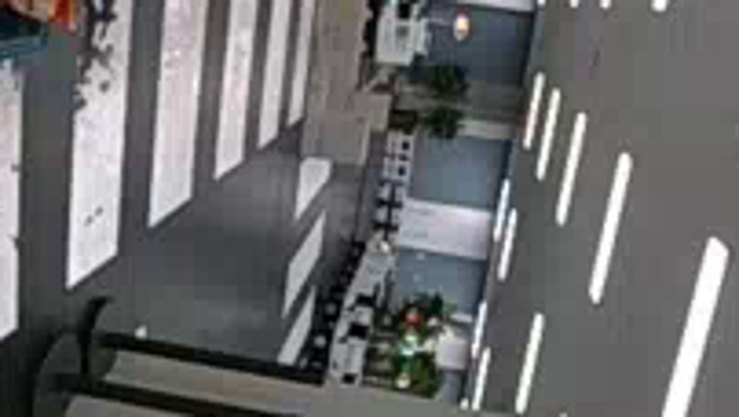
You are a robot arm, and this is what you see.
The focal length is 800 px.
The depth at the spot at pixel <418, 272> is 15.63 meters.
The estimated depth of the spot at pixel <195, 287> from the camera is 4.26 meters.
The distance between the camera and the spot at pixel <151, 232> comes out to 3.42 meters.
